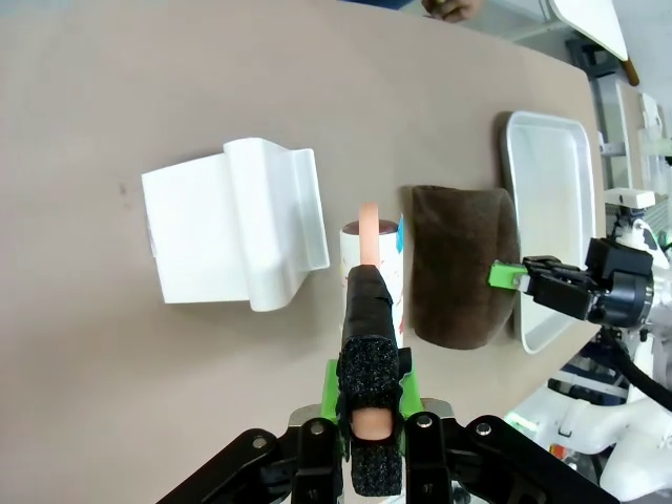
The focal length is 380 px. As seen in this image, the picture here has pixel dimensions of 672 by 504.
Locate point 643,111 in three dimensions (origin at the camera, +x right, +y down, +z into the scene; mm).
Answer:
(1540, -732, 1361)

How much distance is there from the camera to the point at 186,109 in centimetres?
27.7

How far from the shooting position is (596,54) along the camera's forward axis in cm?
220.3

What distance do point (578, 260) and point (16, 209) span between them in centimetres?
82.0

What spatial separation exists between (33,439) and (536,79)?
80.2 cm

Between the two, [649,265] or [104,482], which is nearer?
[104,482]

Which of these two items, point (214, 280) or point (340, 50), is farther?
point (340, 50)

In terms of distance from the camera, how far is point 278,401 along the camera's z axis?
1.123 ft

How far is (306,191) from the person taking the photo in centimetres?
32.9

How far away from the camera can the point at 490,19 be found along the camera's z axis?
1.577m

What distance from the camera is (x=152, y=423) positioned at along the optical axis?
0.926ft

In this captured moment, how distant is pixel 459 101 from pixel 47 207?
0.450 metres

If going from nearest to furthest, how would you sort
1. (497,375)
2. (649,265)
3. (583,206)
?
(649,265)
(497,375)
(583,206)

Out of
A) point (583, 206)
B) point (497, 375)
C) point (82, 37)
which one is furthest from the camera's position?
point (583, 206)

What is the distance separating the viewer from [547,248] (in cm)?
55.9

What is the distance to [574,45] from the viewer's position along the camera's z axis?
2219 mm

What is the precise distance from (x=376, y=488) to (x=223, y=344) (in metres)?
0.223

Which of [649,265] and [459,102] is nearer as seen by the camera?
[649,265]

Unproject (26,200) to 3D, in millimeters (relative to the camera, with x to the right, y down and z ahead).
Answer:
(-234, -44, 219)

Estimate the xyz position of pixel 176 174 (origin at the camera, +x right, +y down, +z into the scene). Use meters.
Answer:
(-0.114, -0.060, 0.254)

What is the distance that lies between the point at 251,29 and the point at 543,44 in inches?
102.73

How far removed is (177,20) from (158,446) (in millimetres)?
371

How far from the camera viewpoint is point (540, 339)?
1.800 ft
